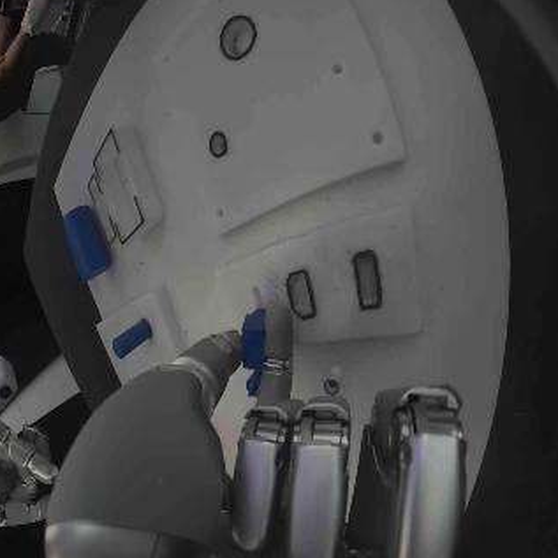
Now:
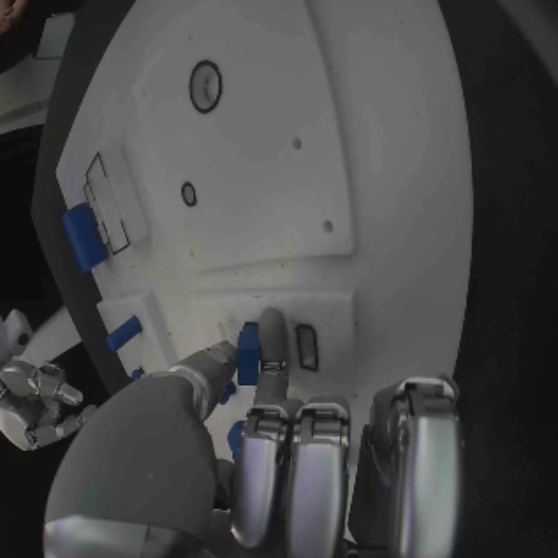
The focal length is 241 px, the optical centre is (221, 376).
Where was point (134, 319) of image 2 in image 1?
[143, 322]
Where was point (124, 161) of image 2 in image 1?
[136, 141]
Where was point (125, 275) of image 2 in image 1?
[132, 277]
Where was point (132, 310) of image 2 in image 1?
[141, 312]
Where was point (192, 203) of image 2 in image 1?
[222, 153]
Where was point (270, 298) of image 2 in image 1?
[317, 236]
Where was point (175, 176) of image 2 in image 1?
[201, 131]
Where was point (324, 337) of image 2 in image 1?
[388, 259]
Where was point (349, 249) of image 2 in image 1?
[400, 154]
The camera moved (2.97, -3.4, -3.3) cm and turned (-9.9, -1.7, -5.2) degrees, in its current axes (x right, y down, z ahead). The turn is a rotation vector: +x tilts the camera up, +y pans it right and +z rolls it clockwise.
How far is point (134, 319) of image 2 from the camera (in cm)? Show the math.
In image 1: (143, 322)
Lens distortion: too large to triangulate
Depth by eye ≈ 23.4 cm
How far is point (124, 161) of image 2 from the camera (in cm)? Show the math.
In image 1: (136, 141)
Lens distortion: too large to triangulate
Depth by eye ≈ 14.8 cm
